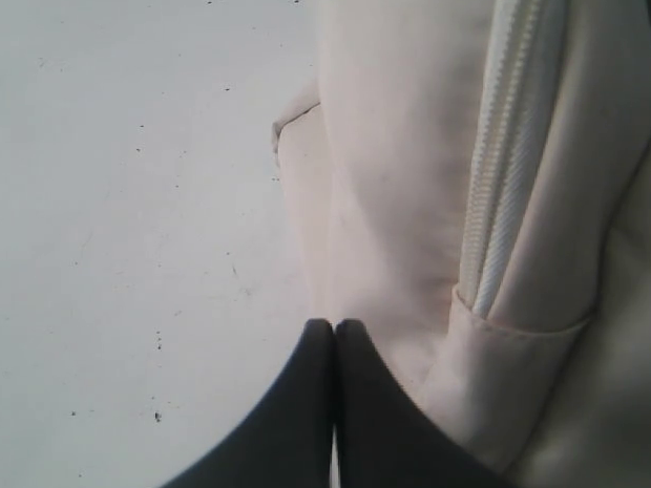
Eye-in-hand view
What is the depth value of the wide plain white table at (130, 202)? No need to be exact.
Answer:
approx. 11 in
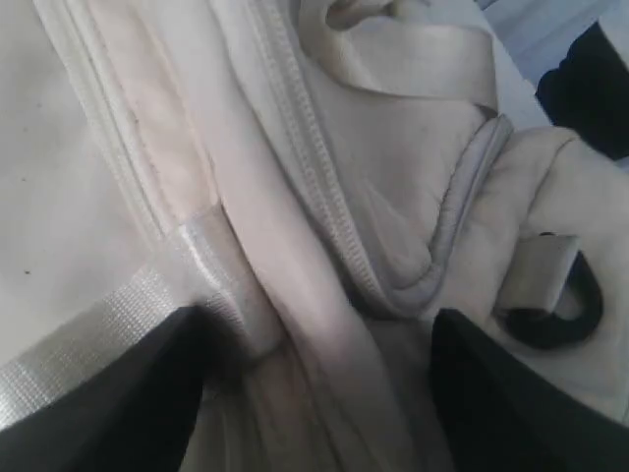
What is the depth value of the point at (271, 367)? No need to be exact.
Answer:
approx. 5 in
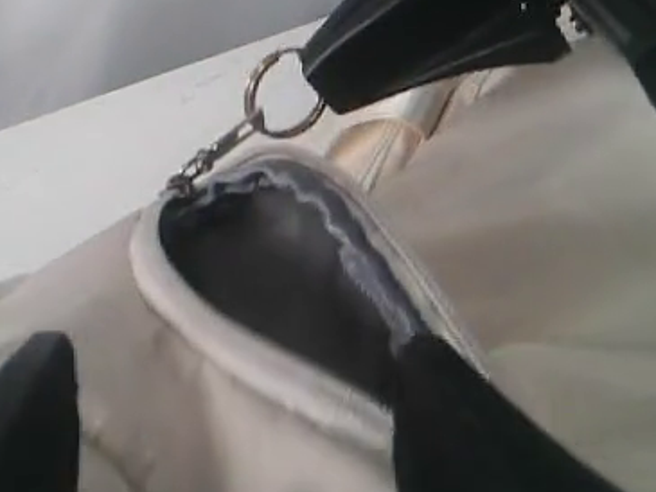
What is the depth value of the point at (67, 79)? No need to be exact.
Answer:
approx. 29 in
